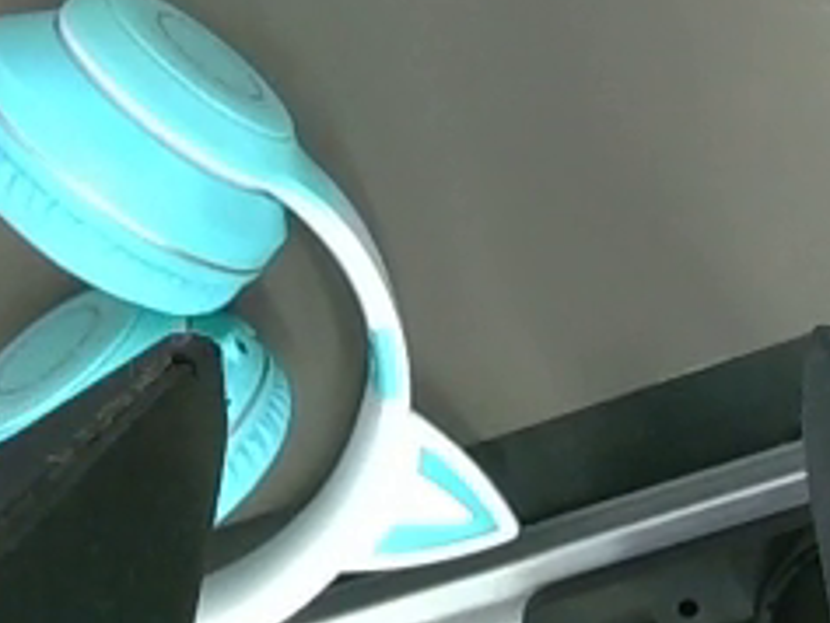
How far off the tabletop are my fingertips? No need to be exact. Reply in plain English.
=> I'd estimate 228mm.
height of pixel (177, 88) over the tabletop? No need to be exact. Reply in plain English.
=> It's 64mm up.
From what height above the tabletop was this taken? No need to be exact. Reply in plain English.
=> It's 367mm up.
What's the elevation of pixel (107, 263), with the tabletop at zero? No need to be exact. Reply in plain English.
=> It's 74mm up.
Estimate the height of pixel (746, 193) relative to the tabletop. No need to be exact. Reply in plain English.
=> It's 0mm up.
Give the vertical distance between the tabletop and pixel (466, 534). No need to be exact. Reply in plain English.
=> It's 15mm up.
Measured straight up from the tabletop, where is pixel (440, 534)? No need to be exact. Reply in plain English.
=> Its height is 17mm.
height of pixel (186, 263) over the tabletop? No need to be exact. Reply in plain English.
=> It's 65mm up.
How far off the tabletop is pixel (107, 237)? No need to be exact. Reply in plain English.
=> It's 75mm up.
